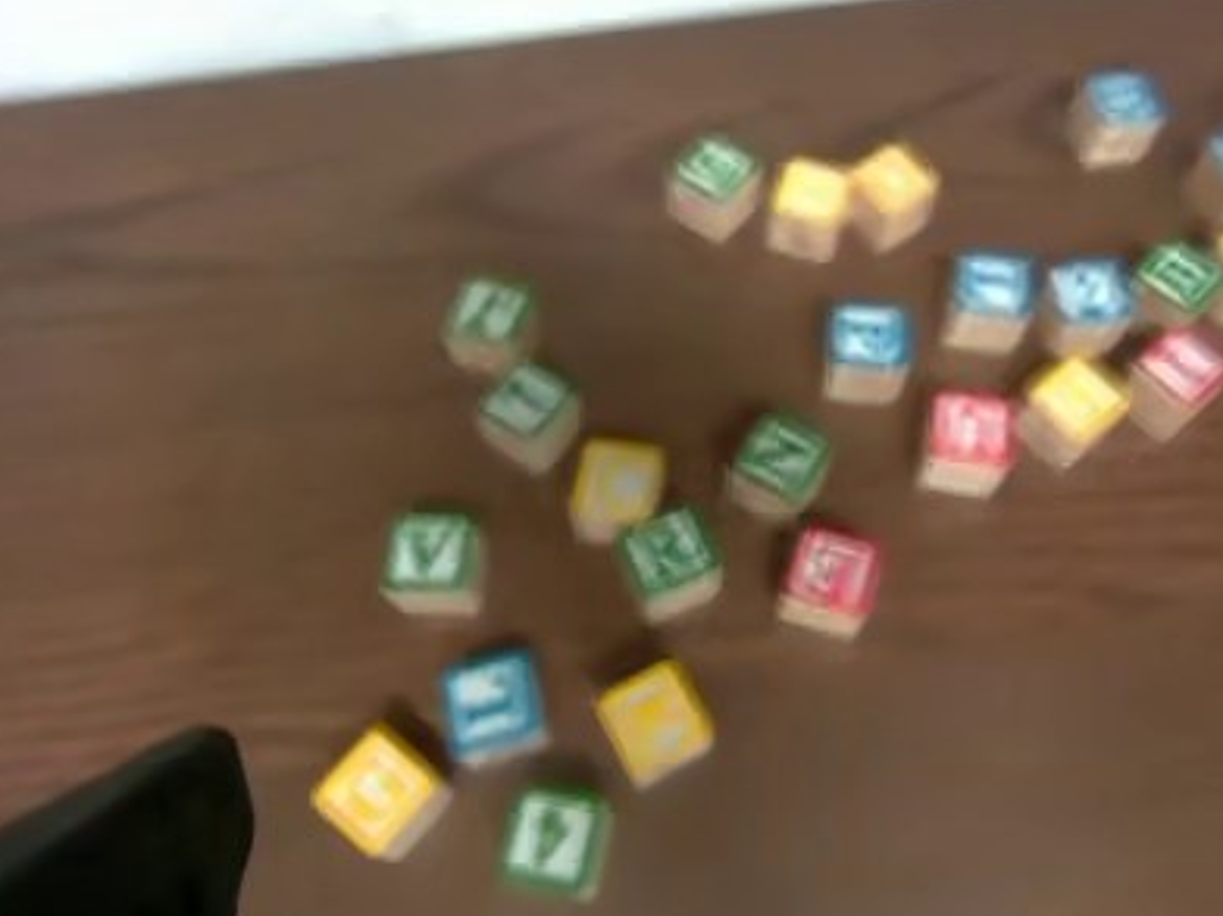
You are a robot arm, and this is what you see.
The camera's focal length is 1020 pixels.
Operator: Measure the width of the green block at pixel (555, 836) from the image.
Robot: Probably around 0.035 m.
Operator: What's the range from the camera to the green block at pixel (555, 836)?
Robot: I'd say 0.338 m.
